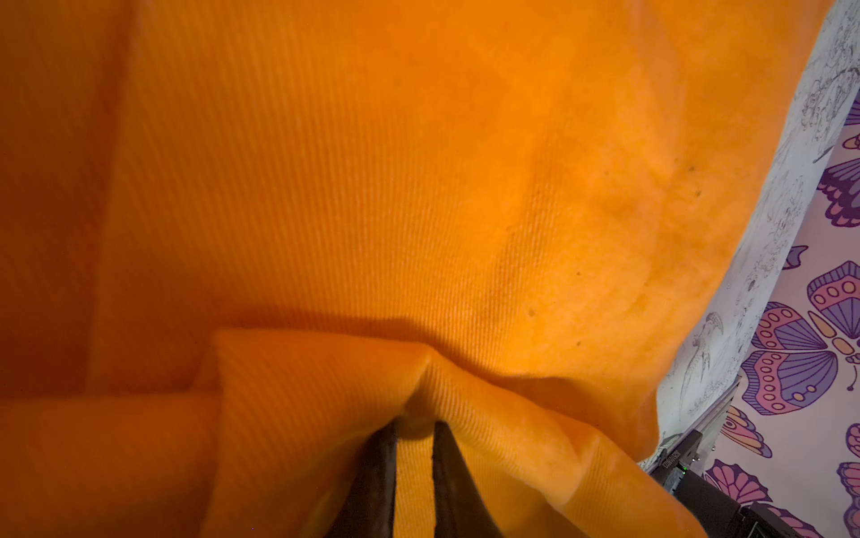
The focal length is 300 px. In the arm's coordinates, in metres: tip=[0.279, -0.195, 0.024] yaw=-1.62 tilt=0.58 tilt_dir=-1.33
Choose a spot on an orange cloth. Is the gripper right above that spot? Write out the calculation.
Orange cloth: pixel (300, 185)
Going straight down, the gripper lands at: (416, 434)
Gap right in the image ≈ -0.027 m
Gap up in the image ≈ 0.073 m
Image right, in the arm's axes = (cos(yaw), sin(yaw)) = (cos(-1.62), sin(-1.62)) = (-0.049, -0.999)
Image up, in the arm's axes = (-sin(yaw), cos(yaw)) = (0.999, -0.049)
Move = gap right × image right + gap up × image up = -0.027 × (-0.049, -0.999) + 0.073 × (0.999, -0.049) = (0.074, 0.023) m
Goal = tip + move = (0.279, -0.195) + (0.074, 0.023) = (0.353, -0.172) m
Length of the move = √(0.074² + 0.023²) = 0.077 m
Lined up (within 0.02 m)? 0.077 ≥ 0.02, so no
